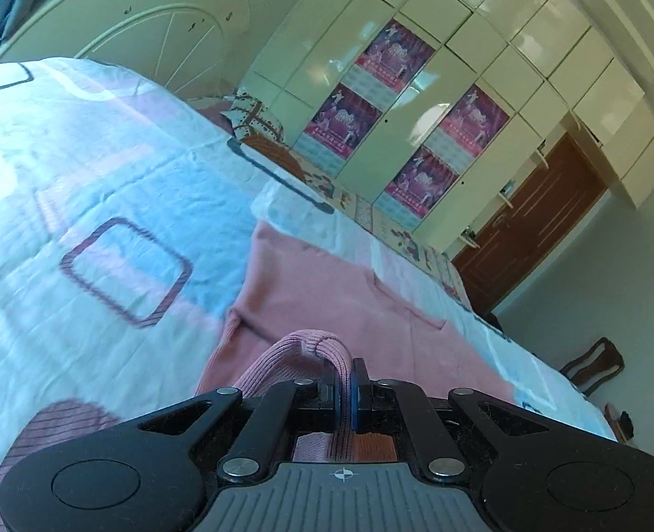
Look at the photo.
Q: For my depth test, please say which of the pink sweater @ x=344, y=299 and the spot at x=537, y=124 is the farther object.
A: The spot at x=537, y=124
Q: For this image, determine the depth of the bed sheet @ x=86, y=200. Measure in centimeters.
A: 29.2 centimeters
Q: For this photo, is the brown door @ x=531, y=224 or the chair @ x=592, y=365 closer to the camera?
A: The chair
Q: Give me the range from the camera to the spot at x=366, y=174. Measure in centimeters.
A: 256.6 centimeters
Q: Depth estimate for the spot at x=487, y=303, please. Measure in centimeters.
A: 363.3 centimeters
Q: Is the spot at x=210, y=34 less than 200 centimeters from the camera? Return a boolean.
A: True
